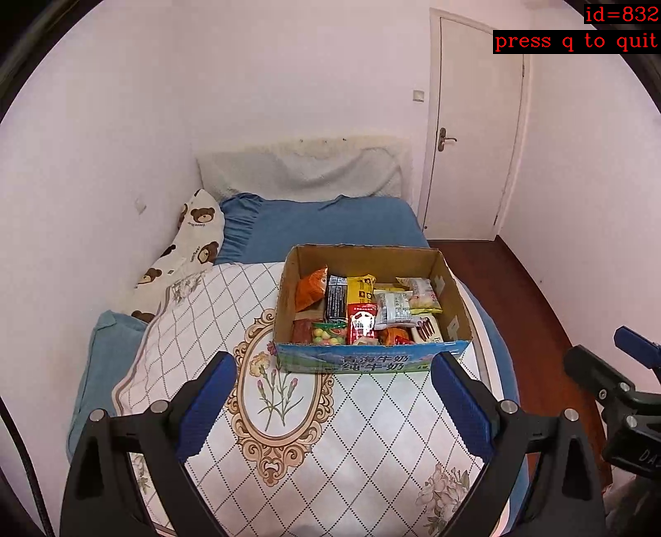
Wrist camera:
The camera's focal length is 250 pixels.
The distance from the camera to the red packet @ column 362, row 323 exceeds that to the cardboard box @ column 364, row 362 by 0.067 m.
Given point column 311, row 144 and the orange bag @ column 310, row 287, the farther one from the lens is point column 311, row 144.
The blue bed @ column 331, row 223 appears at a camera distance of 1.430 m.
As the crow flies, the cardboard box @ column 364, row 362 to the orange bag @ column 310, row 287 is 0.184 m.
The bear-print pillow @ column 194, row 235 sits 1.239 m from the camera.
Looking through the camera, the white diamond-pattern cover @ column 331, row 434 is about 0.359 m away.
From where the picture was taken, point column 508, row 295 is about 1.595 m away.
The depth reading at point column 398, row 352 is 0.368 m.
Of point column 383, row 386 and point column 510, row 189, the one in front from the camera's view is point column 383, row 386.
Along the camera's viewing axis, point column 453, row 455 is 0.315 m out.
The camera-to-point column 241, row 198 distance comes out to 1.601 m.
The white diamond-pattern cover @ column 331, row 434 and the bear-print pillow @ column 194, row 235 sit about 1.271 m from each other.
